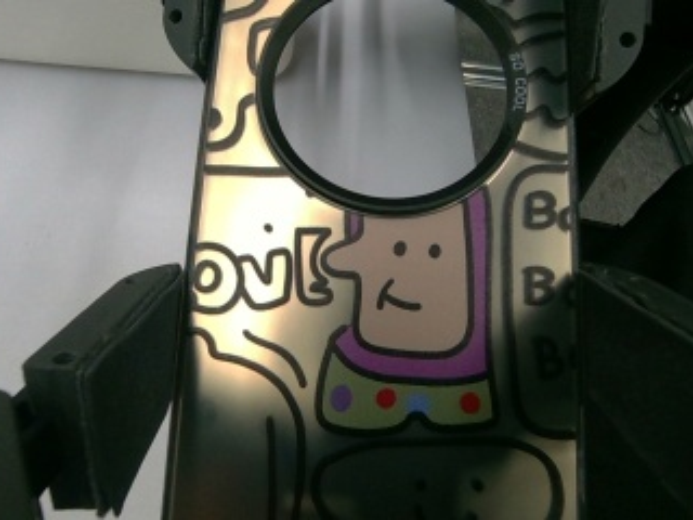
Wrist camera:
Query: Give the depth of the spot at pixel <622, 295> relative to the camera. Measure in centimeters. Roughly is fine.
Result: 8 centimeters
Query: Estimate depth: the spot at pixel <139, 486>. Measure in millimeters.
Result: 158 millimeters
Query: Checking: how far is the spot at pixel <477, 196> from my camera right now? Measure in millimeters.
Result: 90 millimeters
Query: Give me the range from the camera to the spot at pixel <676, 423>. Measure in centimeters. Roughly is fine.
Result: 6 centimeters
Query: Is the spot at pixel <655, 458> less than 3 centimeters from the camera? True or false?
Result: false
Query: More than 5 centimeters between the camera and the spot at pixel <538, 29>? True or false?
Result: true
